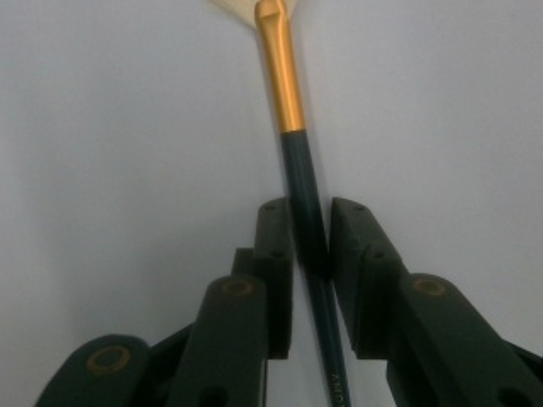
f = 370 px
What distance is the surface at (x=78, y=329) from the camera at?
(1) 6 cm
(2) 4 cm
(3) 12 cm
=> 3
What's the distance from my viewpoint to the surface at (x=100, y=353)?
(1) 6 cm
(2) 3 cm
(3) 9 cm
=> 1
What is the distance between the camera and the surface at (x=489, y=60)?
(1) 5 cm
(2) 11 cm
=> 2
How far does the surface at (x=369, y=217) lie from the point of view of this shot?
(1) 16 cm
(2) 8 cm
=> 2
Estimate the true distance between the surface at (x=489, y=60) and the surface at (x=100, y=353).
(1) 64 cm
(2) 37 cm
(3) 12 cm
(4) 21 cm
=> 3
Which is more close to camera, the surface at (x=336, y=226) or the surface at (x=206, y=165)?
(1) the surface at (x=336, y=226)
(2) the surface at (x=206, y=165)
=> 1
